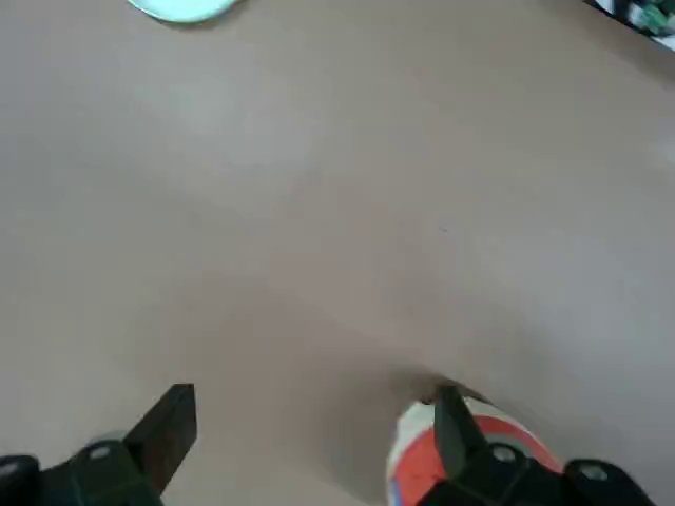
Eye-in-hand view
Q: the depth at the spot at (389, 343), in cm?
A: Its depth is about 51 cm.
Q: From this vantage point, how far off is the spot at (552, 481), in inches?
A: Maybe 4 in.
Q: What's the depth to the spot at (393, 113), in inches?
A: I'd estimate 19 in.
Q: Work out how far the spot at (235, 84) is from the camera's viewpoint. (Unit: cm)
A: The spot at (235, 84) sits about 49 cm away.
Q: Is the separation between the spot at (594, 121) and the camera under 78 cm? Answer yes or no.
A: Yes
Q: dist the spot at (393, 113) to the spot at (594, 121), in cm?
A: About 23 cm apart.
